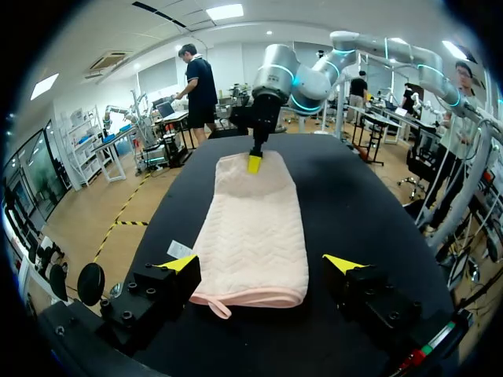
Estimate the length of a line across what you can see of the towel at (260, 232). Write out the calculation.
Physical size ≈ 20.4 cm
Edges: (196, 240), (303, 227)
Apparent size = √((303 − 196)² + (240 − 227)²) = 108 px
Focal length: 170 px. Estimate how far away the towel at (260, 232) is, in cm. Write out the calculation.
Distance = focal length × physical size / apparent size = 170 × 20.4 / 108 = 32.1 cm
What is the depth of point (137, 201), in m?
1.556
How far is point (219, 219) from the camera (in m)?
0.346
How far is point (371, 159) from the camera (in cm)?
195.2
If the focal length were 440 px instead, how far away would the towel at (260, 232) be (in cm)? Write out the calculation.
Distance = focal length × physical size / apparent size = 440 × 20.4 / 108 = 83.1 cm
